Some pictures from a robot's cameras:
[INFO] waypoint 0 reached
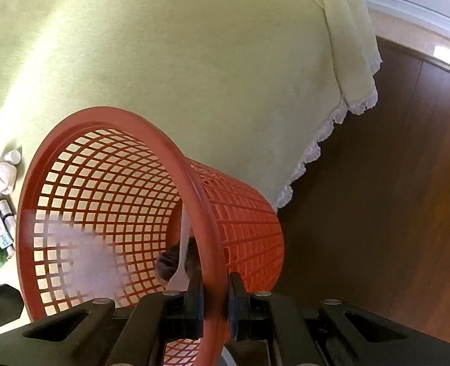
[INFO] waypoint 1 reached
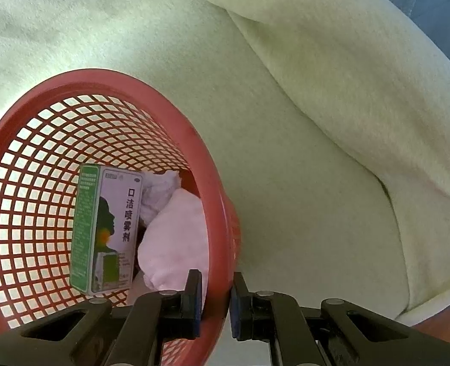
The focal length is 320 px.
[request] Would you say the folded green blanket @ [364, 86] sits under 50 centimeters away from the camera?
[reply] Yes
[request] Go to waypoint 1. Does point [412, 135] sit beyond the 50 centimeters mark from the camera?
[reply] No
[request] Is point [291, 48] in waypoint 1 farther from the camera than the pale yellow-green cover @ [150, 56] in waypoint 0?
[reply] No
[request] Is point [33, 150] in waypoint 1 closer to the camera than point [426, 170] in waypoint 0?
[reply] Yes
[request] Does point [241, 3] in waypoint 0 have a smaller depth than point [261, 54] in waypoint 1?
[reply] No
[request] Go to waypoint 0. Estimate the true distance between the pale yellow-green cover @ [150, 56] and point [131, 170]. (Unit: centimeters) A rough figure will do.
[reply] 29
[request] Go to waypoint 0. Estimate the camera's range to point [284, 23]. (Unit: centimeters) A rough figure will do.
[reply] 39
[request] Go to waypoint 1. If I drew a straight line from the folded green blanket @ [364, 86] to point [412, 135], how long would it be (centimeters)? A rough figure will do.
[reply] 6
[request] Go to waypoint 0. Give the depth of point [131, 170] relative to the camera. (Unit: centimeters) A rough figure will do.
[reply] 22
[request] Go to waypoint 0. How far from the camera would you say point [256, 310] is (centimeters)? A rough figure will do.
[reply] 10
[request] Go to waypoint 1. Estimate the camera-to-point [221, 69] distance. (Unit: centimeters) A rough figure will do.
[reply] 33
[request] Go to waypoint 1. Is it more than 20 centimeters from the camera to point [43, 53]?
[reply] Yes
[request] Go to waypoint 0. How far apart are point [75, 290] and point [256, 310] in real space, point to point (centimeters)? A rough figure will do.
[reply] 16
